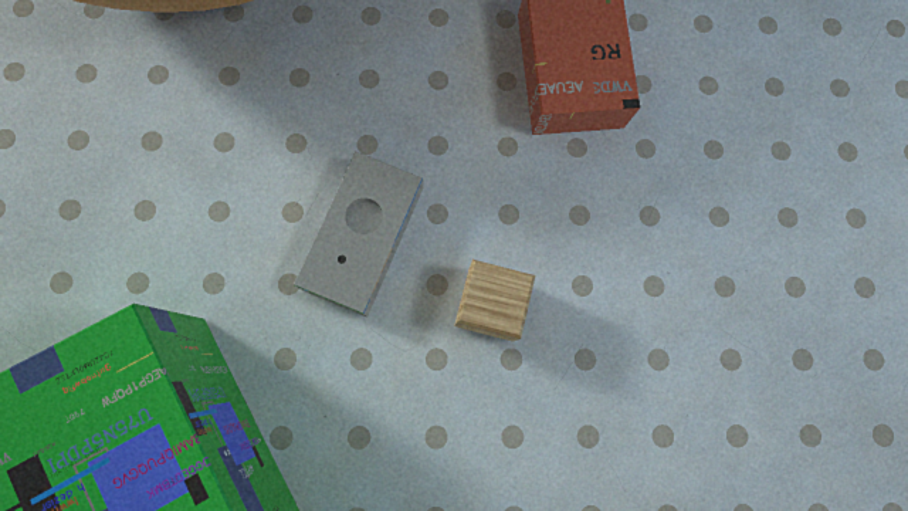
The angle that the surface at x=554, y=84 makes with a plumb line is 90 deg.
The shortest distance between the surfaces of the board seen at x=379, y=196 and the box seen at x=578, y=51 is 2.4 in.
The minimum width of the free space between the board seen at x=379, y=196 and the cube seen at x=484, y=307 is 1.4 in.
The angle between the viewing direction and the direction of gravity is 11 deg.
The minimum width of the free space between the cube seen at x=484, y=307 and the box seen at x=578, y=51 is 2.9 in.
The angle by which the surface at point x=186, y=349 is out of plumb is 0 deg.
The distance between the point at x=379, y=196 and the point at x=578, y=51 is 4.5 in.
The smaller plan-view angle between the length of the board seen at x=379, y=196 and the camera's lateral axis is 68 deg.
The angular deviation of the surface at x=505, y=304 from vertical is 90 deg.
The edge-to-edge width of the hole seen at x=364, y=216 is 0.7 in.
